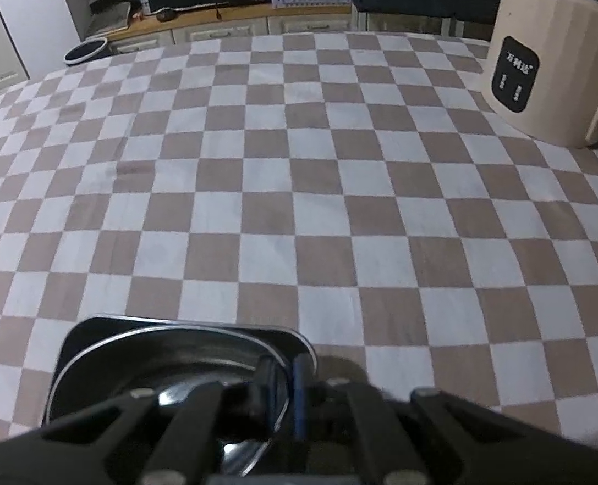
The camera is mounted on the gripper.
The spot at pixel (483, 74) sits 373mm from the camera.
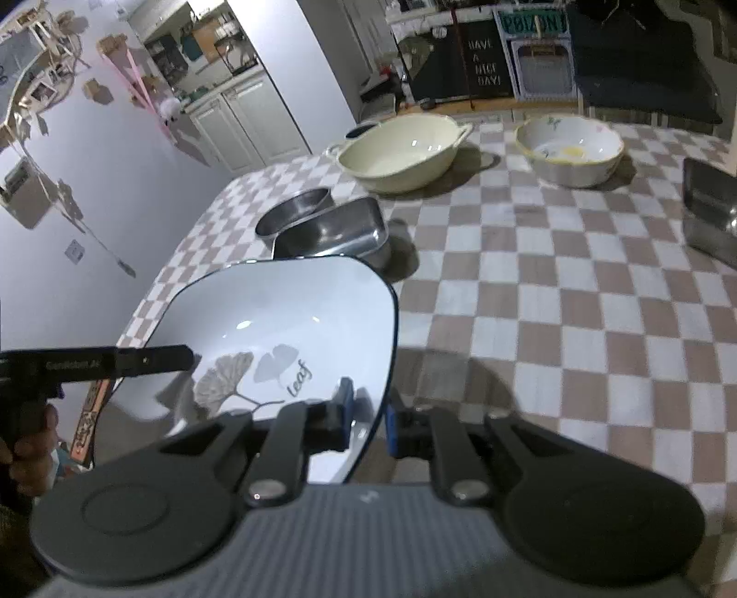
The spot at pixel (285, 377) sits 215mm from the camera.
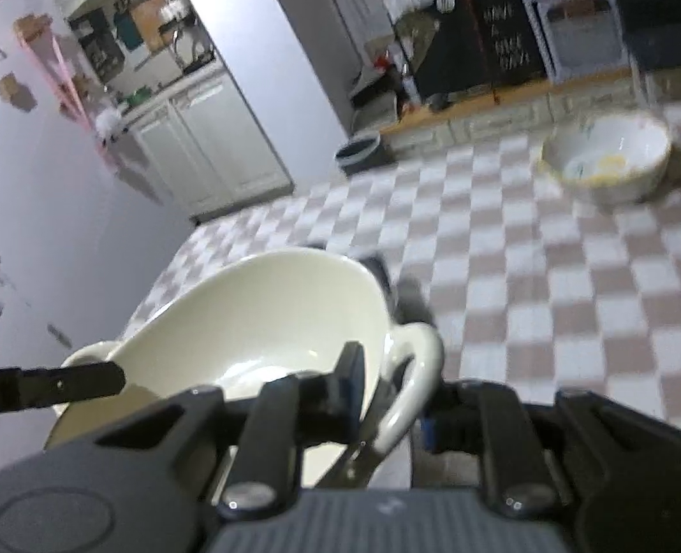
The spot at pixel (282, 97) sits 2223mm from the camera.
